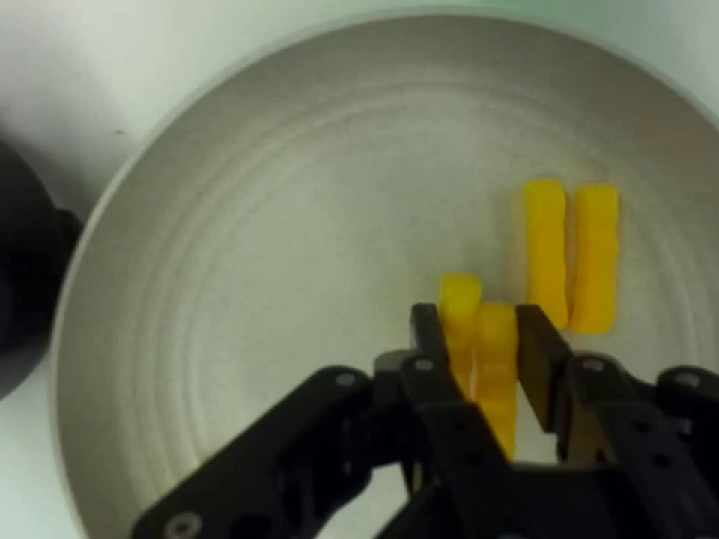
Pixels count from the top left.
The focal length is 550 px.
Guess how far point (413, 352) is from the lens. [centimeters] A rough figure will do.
14 centimeters
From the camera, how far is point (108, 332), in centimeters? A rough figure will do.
19 centimeters
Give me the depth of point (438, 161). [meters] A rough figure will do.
0.19 meters
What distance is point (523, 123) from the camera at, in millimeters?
188 millimeters
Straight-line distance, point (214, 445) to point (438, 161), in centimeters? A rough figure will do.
13 centimeters
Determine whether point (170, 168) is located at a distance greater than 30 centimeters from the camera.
No
